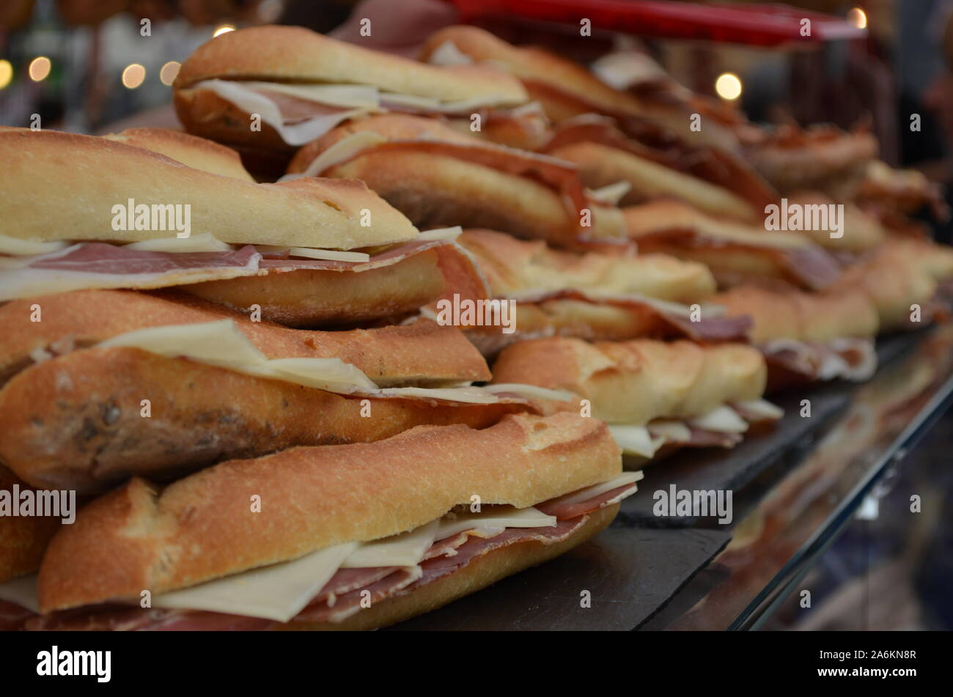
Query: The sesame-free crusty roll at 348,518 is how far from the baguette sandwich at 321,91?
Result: Approx. 8.7 in
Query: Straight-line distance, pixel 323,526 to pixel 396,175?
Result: Approx. 7.7 in
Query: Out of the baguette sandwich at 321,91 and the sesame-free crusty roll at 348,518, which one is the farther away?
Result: The baguette sandwich
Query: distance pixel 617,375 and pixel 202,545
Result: Approx. 10.1 in
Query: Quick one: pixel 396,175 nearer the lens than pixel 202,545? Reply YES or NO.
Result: NO
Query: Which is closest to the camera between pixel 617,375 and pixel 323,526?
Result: Pixel 323,526
